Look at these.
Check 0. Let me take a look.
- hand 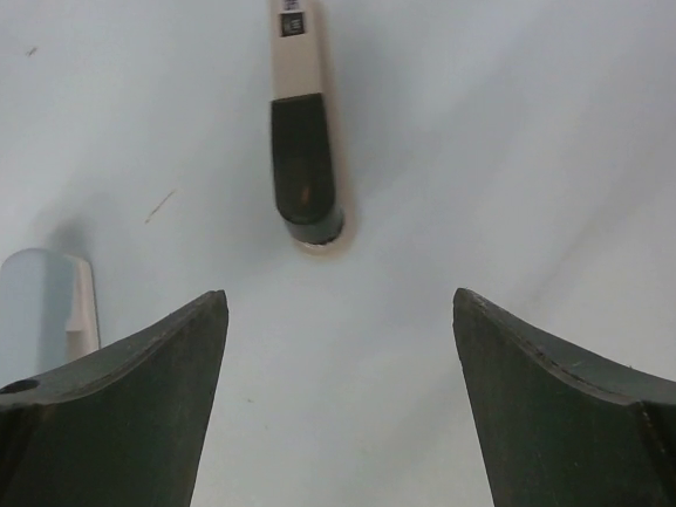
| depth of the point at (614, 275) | 23.3 centimeters |
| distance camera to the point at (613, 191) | 23.9 centimeters |
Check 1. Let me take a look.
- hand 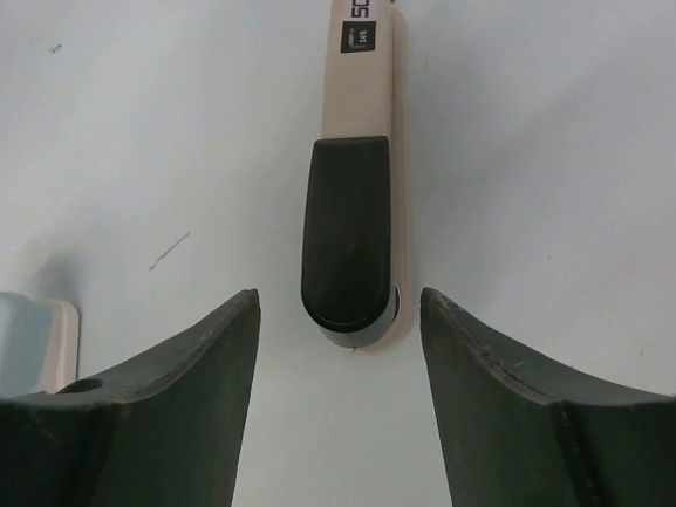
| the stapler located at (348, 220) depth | 14.6 centimeters |
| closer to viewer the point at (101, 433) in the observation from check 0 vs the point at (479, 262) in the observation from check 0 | the point at (101, 433) in the observation from check 0 |
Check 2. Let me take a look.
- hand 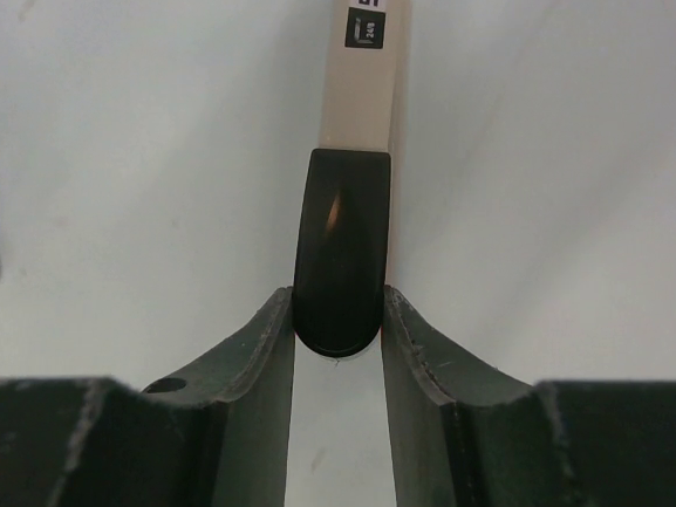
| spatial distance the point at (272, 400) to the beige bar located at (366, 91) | 10.9 centimeters |
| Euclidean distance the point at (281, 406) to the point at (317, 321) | 4.2 centimeters |
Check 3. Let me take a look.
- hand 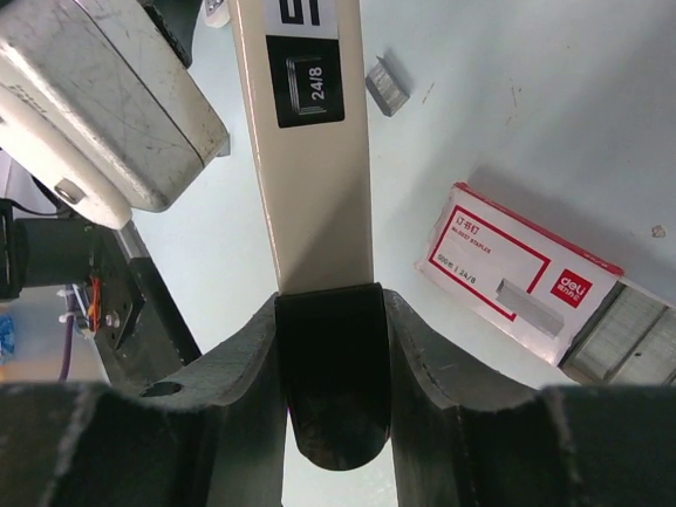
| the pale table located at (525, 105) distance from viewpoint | 17.3 centimeters |
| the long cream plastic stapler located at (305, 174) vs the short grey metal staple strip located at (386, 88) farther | the short grey metal staple strip |
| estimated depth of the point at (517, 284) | 17.6 centimeters |
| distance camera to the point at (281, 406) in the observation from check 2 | 9.7 centimeters |
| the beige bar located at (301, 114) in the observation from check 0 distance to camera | 21.4 centimeters |
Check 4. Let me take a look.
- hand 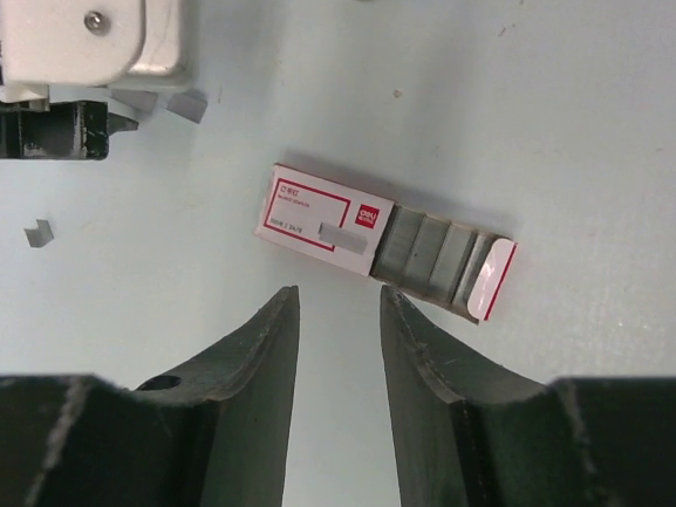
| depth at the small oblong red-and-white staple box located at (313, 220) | 23.1 centimeters |
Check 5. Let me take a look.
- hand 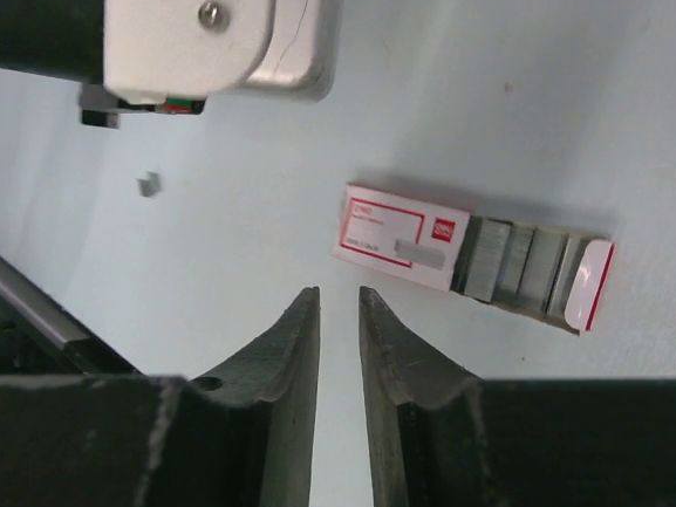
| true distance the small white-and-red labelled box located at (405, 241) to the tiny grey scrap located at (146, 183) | 20.5 centimeters |
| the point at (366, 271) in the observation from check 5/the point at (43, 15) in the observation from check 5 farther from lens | the point at (366, 271) in the observation from check 5 |
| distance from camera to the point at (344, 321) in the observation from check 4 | 23.3 centimeters |
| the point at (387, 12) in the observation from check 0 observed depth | 26.9 centimeters |
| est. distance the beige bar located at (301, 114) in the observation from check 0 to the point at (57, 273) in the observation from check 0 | 15.0 centimeters |
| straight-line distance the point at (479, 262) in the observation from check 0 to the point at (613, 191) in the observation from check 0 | 8.0 centimeters |
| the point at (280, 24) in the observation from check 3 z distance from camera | 9.5 centimeters |
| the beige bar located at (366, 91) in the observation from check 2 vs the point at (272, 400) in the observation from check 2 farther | the beige bar located at (366, 91) in the observation from check 2 |
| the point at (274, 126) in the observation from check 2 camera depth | 19.7 centimeters |
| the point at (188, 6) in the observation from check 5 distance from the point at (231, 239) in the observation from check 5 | 21.7 centimeters |
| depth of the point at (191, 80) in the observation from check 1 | 23.1 centimeters |
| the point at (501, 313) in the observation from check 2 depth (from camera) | 18.8 centimeters |
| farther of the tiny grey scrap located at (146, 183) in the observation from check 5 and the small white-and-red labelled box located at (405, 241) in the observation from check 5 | the tiny grey scrap |
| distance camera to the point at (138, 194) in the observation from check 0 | 26.9 centimeters |
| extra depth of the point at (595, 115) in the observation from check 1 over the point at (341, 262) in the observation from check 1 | 4.4 centimeters |
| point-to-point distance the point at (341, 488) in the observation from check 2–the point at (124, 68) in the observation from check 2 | 20.5 centimeters |
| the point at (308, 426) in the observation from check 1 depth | 18.8 centimeters |
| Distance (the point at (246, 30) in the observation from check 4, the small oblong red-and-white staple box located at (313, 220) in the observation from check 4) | 12.4 centimeters |
